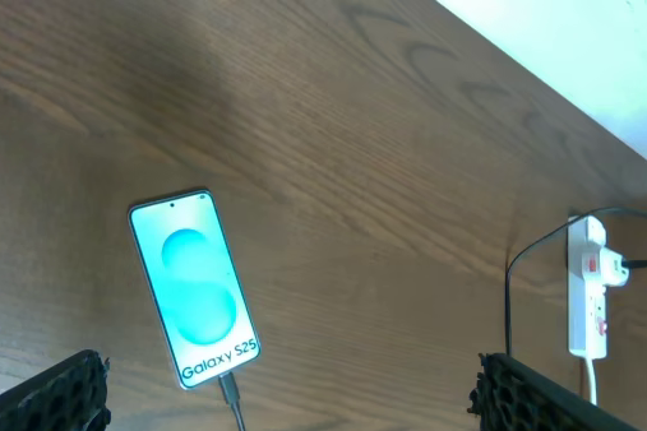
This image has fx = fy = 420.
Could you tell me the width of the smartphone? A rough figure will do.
0.07 meters
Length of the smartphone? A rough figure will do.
0.15 meters
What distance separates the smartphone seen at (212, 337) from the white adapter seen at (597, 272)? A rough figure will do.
0.54 meters
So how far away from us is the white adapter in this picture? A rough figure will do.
0.57 meters
